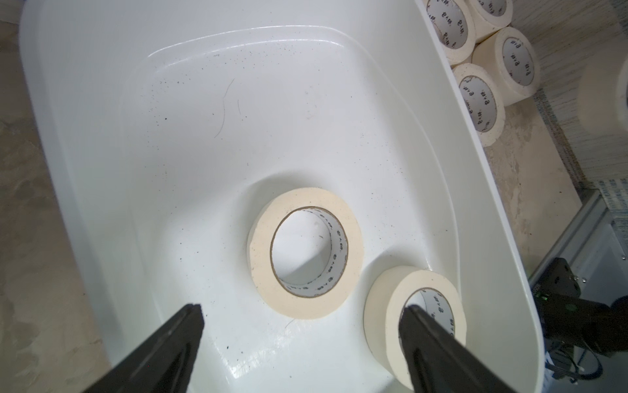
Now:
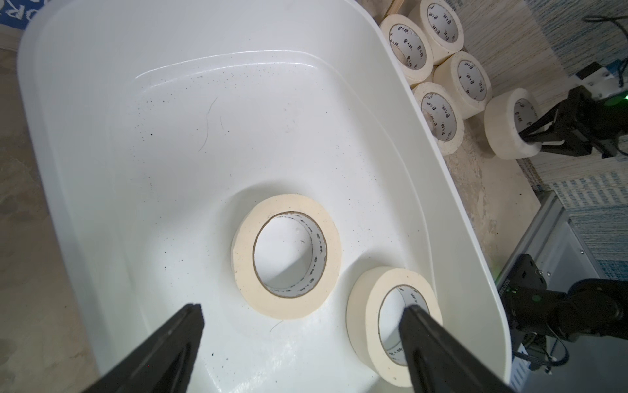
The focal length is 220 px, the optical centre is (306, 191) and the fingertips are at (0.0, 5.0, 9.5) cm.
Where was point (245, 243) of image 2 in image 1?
[263, 238]
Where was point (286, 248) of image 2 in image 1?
[304, 243]
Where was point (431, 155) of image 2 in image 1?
[470, 147]
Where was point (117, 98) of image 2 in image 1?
[130, 79]
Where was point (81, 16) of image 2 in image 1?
out of view
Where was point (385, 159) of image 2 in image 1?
[414, 150]
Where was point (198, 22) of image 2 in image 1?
out of view
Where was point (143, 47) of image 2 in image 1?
[155, 22]
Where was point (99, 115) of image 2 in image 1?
[112, 97]
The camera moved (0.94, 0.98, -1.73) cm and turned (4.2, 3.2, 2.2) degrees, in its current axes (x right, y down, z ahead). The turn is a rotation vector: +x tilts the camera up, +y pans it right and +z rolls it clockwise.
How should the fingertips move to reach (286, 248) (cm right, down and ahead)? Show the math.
Same point in image 1: (304, 243)
Lens distortion: small
Corrected for the turn = (304, 243) rotated by (-4.2, -3.2, -2.2) degrees = (294, 261)
Parallax in y = 261 − 248 = 13 px
Pixels from centre = 261 − 191 = 70 px
Depth = (focal length × move down − pixels from centre × move ahead) / parallax = (220 × 0.98 − 70 × (-1.73)) / 13 = (215.6 − (-121.1)) / 13 = 336.7 / 13 = 25.9 cm
Right of the camera ≈ -2.3 cm
Down from the camera ≈ 6.3 cm
From the fingertips = (right, down, depth) − fingertips = (-2.3, 6.3, 25.9) − (0.0, 5.0, 9.5) = (-2.3, 1.3, 16.4) cm
Between the fingers? no
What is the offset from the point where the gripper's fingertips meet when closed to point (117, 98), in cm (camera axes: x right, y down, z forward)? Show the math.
Same point in image 1: (130, 79)
Lens distortion: small
Corrected for the turn = (130, 79) rotated by (-4.2, -3.2, -2.2) degrees = (111, 101)
Parallax in x = 111 − 117 = -6 px, too small to triangulate
Depth ≈ 20.8 cm
Right of the camera ≈ -17.8 cm
Down from the camera ≈ -8.2 cm
From the fingertips = (right, down, depth) − fingertips = (-17.8, -8.2, 20.8) − (0.0, 5.0, 9.5) = (-17.8, -13.2, 11.3) cm
Between the fingers? no
